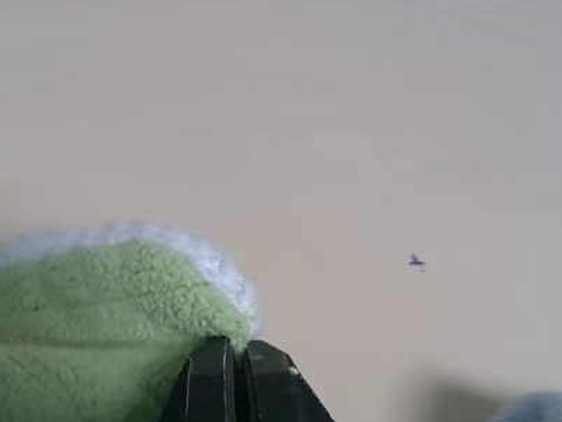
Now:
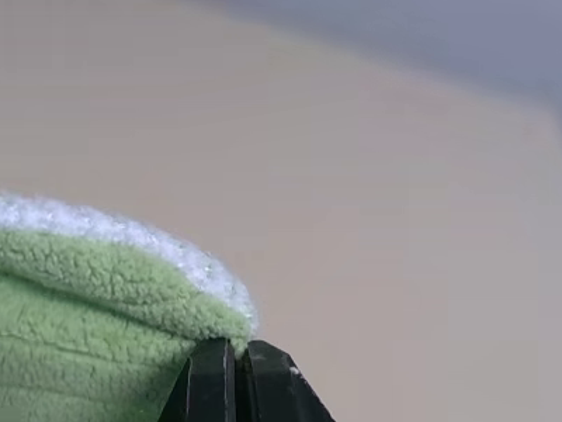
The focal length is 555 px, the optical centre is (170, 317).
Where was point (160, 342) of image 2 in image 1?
moved
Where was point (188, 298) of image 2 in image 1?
moved
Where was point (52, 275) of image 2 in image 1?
moved
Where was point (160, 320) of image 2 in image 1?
moved
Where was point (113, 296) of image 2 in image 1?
moved
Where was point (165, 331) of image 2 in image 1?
moved
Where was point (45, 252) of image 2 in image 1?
moved
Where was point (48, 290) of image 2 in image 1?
moved
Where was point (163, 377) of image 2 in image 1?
moved
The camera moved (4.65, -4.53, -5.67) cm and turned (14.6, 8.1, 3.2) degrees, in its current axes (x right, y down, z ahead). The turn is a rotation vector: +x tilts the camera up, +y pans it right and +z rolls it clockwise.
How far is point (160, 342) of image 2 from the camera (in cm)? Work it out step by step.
In image 1: it moved, so can't triangulate
Depth ≈ 13.0 cm
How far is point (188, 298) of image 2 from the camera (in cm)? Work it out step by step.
In image 1: it moved, so can't triangulate
Depth ≈ 12.4 cm
